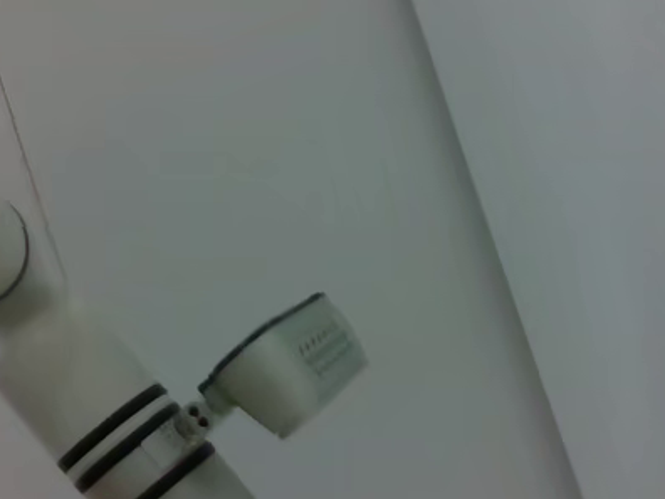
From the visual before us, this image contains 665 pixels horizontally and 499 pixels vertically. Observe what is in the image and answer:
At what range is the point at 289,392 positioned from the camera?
0.478 metres

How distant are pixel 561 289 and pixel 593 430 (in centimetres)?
12.7

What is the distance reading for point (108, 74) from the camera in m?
0.916

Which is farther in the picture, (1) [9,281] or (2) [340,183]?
(2) [340,183]

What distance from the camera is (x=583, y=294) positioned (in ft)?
2.784

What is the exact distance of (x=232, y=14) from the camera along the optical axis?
96.1 centimetres

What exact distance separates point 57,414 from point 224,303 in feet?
1.427

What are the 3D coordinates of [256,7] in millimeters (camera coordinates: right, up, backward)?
(-71, 225, -968)

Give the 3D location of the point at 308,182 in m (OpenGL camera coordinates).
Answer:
(-0.023, 0.062, -0.946)

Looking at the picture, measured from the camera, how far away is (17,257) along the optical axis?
1.534 ft

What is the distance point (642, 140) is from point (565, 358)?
0.235 meters

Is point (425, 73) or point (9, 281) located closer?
point (9, 281)

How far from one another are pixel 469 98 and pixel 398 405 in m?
0.291

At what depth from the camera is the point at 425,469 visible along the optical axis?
2.996ft

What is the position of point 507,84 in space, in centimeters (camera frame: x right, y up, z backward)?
(15.1, 14.1, -88.9)

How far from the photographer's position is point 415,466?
91.1 cm

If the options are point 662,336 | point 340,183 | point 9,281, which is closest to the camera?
point 9,281

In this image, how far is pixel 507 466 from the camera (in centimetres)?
93.3

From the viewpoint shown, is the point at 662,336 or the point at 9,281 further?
the point at 662,336

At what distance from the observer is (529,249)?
0.911 metres

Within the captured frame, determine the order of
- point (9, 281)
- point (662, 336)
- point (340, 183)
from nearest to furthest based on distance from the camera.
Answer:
point (9, 281) < point (662, 336) < point (340, 183)

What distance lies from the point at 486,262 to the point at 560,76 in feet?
0.713

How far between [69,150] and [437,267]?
13.77 inches
